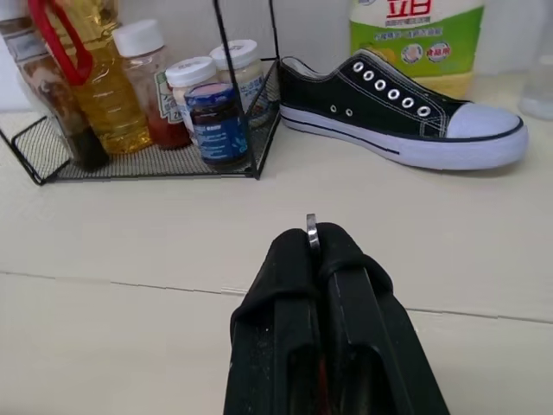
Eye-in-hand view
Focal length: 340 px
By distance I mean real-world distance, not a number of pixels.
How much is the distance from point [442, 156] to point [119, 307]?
around 30.9 centimetres

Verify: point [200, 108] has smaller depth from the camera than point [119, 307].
no

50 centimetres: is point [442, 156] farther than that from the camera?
no

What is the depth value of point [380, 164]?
around 35.6 centimetres

